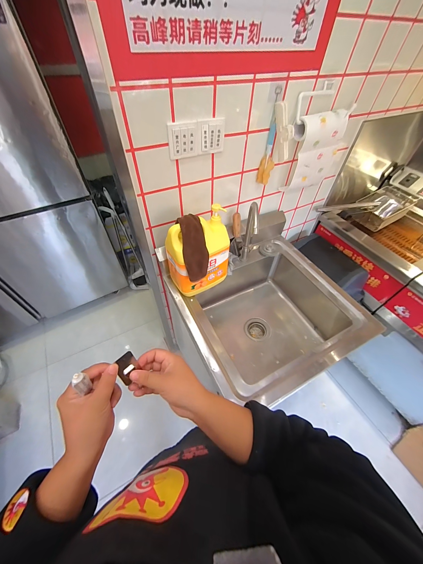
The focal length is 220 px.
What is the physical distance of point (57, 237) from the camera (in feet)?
7.689

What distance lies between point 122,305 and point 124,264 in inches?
12.64

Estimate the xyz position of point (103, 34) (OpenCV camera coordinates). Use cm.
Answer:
(-20.1, -46.0, 40.0)

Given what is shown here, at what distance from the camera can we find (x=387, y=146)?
127.9cm

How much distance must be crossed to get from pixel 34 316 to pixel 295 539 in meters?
1.793

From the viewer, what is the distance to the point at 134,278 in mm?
1684

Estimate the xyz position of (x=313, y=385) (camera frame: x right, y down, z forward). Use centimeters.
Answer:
(62.9, 63.8, 133.2)

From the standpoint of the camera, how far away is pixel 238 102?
59.2 cm

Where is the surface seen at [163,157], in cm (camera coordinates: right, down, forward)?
(-13.3, -34.8, 60.2)

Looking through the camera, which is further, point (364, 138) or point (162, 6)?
point (364, 138)

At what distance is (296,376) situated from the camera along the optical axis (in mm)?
620

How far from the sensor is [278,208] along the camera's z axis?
0.975m

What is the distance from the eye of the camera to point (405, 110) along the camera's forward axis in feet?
3.049

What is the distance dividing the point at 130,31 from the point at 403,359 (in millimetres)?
1574

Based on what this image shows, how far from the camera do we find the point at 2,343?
4.620ft

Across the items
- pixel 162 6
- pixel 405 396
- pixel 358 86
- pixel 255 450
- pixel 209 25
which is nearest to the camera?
pixel 255 450

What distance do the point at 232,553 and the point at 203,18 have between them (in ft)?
2.680

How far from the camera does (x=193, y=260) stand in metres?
0.639

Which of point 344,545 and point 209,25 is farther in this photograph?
point 209,25

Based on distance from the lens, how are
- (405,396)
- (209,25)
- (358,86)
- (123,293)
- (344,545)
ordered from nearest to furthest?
1. (344,545)
2. (209,25)
3. (358,86)
4. (405,396)
5. (123,293)

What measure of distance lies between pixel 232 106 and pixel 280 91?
0.156 metres

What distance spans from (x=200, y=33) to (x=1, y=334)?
1863 mm

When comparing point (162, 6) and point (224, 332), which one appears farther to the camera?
point (224, 332)
